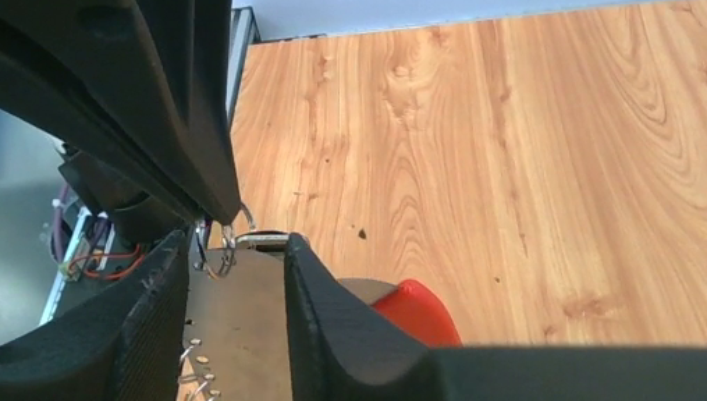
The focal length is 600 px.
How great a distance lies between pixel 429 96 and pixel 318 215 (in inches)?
6.46

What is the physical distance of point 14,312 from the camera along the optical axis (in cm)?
47.7

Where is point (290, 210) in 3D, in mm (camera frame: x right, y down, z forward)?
(-56, 9, 513)

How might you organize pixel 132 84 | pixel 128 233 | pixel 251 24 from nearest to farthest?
pixel 132 84 < pixel 128 233 < pixel 251 24

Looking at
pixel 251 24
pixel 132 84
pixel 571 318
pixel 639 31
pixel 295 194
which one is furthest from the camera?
pixel 251 24

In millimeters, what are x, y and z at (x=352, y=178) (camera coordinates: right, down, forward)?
(-3, -19, 527)

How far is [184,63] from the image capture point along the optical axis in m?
0.121

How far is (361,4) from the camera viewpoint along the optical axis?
2.267ft

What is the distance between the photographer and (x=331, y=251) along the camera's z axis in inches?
19.14

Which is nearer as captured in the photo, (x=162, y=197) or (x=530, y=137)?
(x=162, y=197)

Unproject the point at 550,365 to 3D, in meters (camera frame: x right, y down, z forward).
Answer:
(0.011, 0.009, 0.036)

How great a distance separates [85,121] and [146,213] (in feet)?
1.213

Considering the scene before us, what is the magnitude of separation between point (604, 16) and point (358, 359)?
24.51 inches

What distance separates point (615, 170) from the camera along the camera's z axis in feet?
1.653

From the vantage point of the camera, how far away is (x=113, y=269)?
0.486 m

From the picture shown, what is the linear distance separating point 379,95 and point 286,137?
9.9 cm

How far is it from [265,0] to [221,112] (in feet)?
1.925

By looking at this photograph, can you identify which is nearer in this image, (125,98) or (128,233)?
(125,98)

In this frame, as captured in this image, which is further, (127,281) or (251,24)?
(251,24)

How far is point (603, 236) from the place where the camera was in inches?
18.51

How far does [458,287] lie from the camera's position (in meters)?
0.457

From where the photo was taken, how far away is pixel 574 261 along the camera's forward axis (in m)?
0.461
